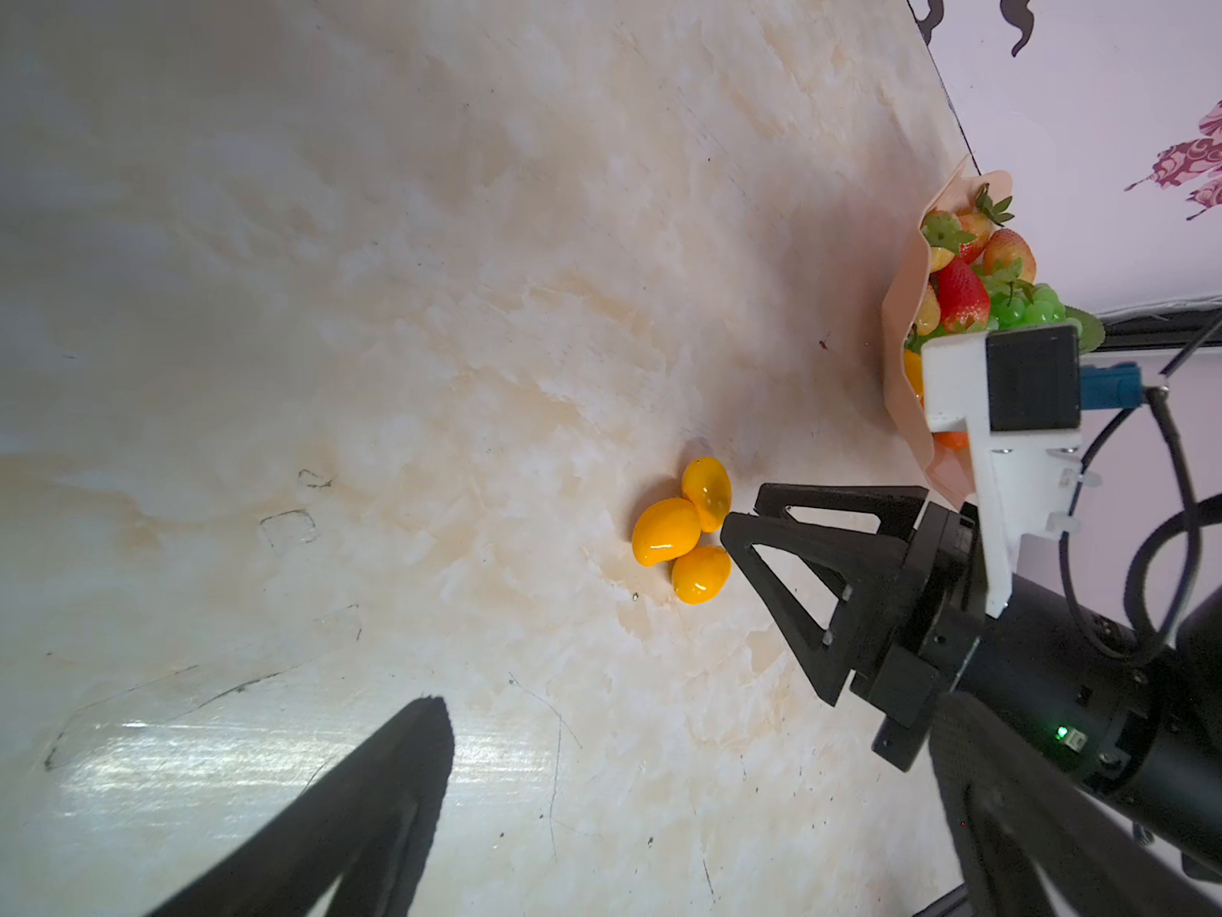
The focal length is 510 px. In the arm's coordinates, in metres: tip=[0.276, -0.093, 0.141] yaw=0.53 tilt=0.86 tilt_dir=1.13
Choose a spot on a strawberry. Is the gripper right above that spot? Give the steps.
Strawberry: pixel (961, 288)
Spot straight below the gripper: (443, 581)
Gap right in the image ≈ 0.342 m
Gap up in the image ≈ 0.144 m
Image right, in the arm's axes = (cos(yaw), sin(yaw)) = (cos(0.53), sin(0.53)) = (0.863, 0.506)
Image up, in the arm's axes = (-sin(yaw), cos(yaw)) = (-0.506, 0.863)
Move = gap right · image right + gap up · image up = 0.342 · (0.863, 0.506) + 0.144 · (-0.506, 0.863) = (0.222, 0.297) m
Target = tip + move = (0.276, -0.093) + (0.222, 0.297) = (0.498, 0.204) m
Distance to move = √(0.222² + 0.297²) = 0.371 m
Lined up (within 0.02 m)? 0.371 ≥ 0.02, so no
